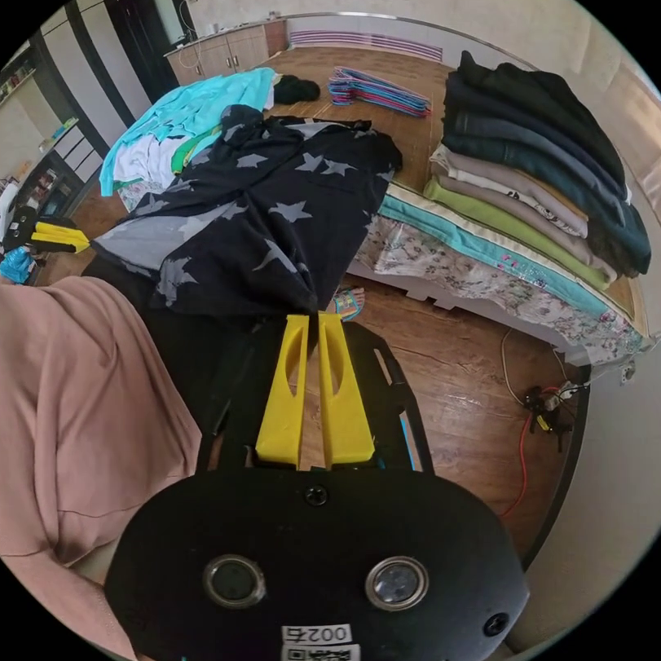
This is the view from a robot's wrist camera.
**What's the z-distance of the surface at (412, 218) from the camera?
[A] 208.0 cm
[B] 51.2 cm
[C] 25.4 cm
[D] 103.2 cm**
B

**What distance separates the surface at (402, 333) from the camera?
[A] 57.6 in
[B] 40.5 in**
B

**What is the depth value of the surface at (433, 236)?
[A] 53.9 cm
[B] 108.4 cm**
A

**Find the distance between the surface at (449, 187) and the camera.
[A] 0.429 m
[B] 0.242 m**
A

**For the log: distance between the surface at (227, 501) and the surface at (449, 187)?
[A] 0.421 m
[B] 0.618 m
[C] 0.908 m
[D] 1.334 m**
B

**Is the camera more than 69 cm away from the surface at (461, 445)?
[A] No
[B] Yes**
B

